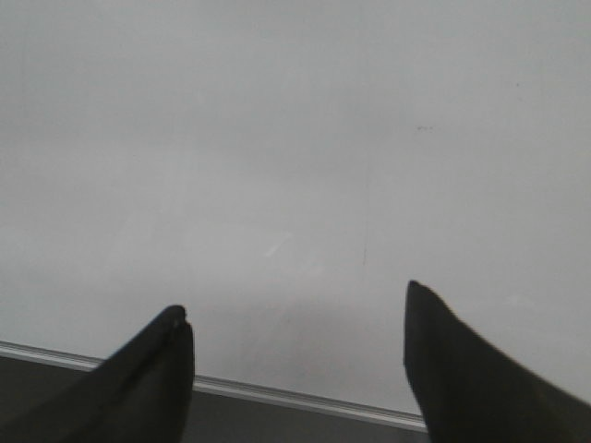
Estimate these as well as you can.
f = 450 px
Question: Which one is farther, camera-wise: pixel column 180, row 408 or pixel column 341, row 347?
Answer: pixel column 341, row 347

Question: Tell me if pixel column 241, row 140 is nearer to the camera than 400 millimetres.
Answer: yes

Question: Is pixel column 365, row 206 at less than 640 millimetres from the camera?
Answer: yes

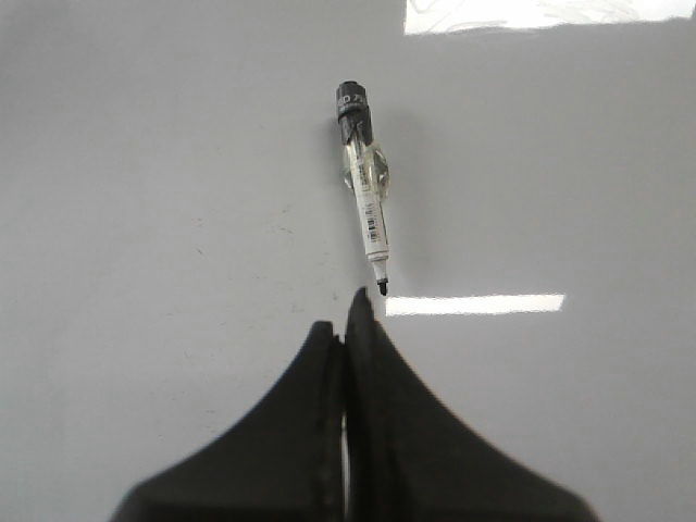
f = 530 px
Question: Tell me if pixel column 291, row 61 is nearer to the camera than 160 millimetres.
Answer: no

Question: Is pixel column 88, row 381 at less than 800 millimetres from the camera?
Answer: yes

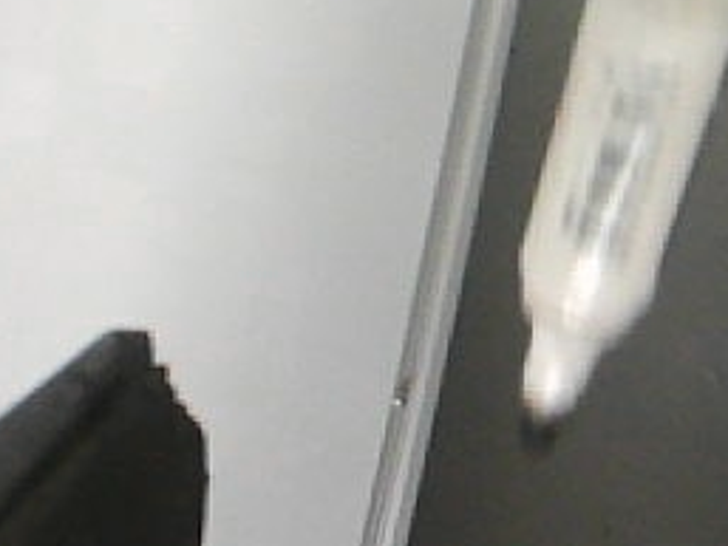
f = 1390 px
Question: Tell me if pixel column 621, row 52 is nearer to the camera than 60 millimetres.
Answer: no

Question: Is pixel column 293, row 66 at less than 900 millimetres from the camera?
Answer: yes

